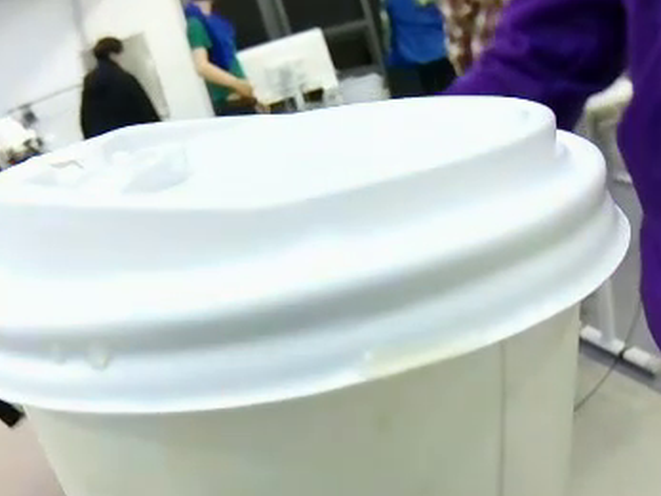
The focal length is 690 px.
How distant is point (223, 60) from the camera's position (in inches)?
167.34

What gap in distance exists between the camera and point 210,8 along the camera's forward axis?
4262 mm

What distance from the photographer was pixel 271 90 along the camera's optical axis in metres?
5.075

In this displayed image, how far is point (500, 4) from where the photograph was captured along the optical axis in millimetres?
2262

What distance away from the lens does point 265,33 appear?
626.2 cm

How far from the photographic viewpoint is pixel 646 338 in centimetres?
222.8

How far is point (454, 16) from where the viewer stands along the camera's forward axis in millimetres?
2386

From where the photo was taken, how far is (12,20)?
18.236ft

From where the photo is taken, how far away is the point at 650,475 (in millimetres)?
1586

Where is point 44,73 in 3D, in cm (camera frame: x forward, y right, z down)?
(571.9, -251.4, -161.0)

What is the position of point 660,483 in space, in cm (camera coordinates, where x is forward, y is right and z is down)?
(154.1, 83.8, 56.9)

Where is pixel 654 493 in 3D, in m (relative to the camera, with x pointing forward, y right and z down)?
(1.520, 0.814, 0.586)
